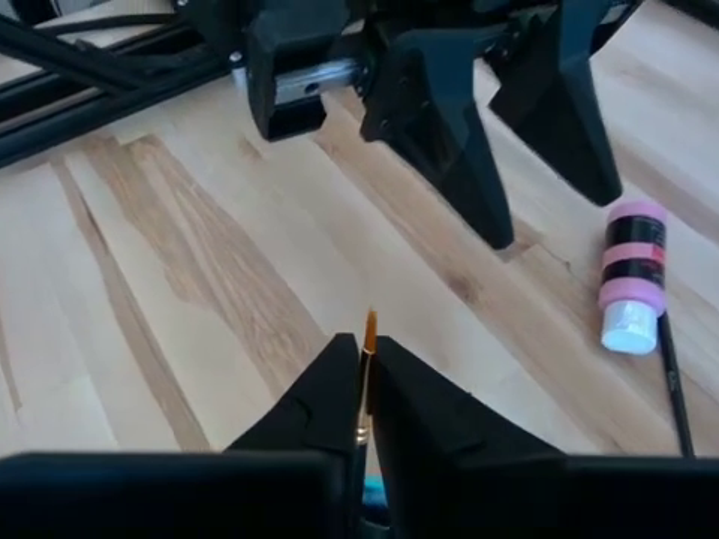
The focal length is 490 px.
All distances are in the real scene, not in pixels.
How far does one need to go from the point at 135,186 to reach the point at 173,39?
0.523 feet

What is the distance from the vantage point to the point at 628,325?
288 mm

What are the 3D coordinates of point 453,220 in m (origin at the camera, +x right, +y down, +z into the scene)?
(0.066, -0.035, 0.356)

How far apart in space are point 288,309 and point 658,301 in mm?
218

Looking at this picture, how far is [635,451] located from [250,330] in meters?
0.227

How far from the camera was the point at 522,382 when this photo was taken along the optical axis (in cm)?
29.3

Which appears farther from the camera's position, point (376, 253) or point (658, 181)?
point (658, 181)

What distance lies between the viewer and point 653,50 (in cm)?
47.5

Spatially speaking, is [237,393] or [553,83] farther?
[237,393]

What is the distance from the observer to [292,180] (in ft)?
1.209

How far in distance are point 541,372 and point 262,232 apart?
0.201 m

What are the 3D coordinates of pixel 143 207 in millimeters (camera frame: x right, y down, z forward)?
(-160, -46, 347)

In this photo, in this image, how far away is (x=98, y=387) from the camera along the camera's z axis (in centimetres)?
27.4

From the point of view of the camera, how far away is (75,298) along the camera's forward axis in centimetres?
30.4

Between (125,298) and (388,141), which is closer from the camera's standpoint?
(388,141)

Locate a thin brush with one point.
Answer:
(366, 348)

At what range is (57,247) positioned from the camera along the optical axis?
0.324 meters

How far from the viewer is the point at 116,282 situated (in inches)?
12.29
